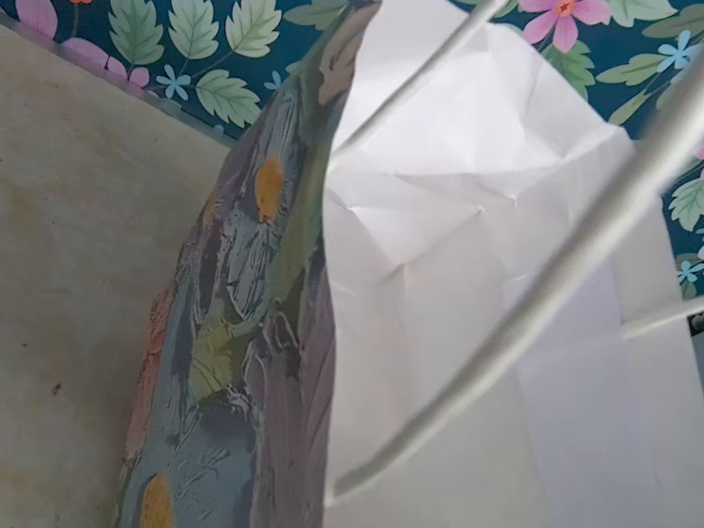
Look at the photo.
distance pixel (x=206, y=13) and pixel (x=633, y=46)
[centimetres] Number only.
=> 37.3
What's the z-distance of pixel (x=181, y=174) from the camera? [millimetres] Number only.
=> 478
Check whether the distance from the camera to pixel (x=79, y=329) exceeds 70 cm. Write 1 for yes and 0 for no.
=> 0
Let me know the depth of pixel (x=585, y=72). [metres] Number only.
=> 0.498
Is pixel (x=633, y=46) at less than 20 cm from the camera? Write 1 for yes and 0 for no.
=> 0
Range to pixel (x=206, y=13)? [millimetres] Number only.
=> 477
